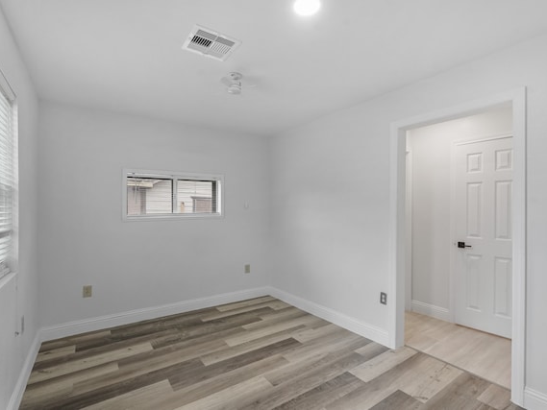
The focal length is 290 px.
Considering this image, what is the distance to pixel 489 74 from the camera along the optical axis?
2.12 m

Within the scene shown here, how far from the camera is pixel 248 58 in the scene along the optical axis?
84.8 inches

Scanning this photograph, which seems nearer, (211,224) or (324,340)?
(324,340)

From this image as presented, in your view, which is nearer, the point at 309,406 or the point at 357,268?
the point at 309,406

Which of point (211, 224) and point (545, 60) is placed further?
point (211, 224)

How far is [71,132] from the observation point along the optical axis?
10.1 feet

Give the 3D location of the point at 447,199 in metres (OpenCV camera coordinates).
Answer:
(2.06, -0.07, 3.46)

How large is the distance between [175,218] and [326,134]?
2.13m

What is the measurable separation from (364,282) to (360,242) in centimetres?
42

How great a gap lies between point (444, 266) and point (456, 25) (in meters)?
2.66

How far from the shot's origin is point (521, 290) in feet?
6.42

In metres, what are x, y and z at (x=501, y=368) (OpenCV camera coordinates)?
(1.87, 1.34, 2.40)

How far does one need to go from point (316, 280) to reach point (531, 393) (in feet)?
6.91

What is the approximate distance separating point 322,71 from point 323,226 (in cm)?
181

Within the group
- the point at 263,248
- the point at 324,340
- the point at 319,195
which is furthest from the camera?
the point at 263,248

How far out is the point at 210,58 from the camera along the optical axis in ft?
7.03

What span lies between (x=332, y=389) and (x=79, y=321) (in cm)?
266

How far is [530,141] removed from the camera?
193 centimetres

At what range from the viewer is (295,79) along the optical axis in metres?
2.51

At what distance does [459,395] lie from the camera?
2.09 meters

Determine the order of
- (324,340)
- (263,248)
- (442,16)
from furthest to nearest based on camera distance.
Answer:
(263,248), (324,340), (442,16)

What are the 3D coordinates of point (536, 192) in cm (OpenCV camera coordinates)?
(171, -8, 191)

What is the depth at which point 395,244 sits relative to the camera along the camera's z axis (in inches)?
107
